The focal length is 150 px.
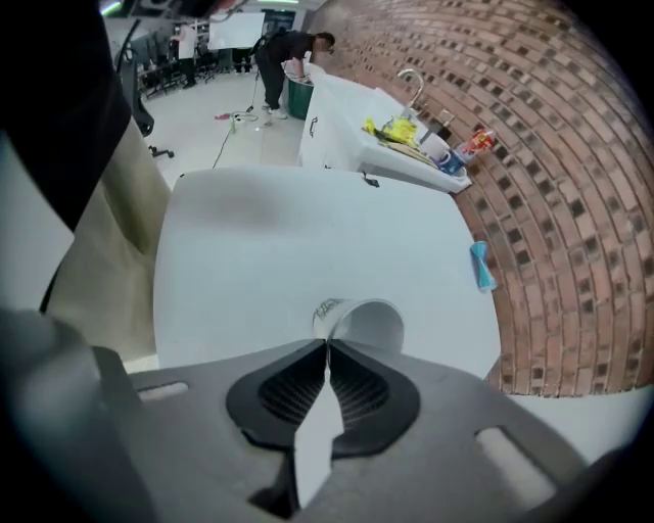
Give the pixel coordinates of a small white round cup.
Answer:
(368, 326)

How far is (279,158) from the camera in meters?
1.267

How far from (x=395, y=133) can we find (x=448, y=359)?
0.693 metres

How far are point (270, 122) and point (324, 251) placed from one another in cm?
214.4

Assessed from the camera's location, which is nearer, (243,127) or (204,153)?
(204,153)

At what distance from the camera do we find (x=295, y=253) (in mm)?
229

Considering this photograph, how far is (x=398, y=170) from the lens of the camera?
15.46 inches

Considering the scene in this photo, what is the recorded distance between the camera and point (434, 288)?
0.950ft

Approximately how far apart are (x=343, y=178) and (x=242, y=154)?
145.0cm

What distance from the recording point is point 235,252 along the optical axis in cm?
20.5

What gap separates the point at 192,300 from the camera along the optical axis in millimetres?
167

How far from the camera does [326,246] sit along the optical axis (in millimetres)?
248

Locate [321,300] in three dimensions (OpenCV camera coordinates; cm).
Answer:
(-0.9, 5.5, 21.7)

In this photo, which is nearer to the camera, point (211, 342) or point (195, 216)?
point (211, 342)

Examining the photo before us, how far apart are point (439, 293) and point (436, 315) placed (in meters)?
0.049

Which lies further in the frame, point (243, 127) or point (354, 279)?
point (243, 127)

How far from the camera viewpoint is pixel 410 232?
320 mm

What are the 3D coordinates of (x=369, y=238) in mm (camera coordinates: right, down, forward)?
(77, -44, 278)
